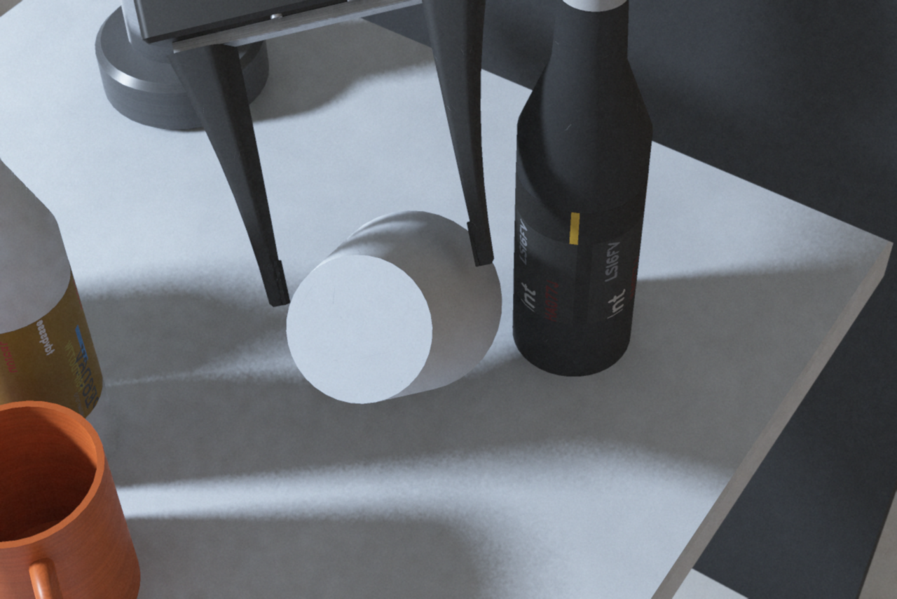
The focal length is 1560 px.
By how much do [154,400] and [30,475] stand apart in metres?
0.093

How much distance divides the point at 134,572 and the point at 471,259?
0.203 metres

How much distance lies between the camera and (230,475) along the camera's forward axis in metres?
0.736

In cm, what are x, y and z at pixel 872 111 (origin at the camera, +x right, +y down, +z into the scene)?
(28.7, -12.7, 105.4)

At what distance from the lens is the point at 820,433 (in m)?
1.306

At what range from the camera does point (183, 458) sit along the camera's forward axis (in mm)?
742

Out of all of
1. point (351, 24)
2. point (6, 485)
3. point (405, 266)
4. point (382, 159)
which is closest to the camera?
point (405, 266)

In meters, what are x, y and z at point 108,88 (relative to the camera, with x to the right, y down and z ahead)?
(-0.194, -0.121, 0.893)

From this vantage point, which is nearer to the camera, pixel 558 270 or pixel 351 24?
pixel 558 270

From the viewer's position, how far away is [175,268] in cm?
82.4

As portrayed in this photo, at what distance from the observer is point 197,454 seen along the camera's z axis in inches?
29.29

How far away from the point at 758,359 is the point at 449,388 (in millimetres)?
155

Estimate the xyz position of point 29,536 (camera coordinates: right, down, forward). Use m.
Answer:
(-0.191, 0.108, 0.710)

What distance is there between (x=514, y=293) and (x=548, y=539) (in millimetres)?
124

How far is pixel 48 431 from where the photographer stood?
2.180ft

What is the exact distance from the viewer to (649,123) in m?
0.680

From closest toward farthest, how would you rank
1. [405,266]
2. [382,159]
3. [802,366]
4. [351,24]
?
[405,266] < [802,366] < [382,159] < [351,24]

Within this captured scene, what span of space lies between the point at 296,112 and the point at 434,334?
316mm

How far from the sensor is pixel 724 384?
0.766m

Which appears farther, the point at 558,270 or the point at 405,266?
the point at 558,270

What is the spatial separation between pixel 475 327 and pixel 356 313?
79 millimetres

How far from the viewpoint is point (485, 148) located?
2.892 feet

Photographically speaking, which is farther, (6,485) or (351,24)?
(351,24)
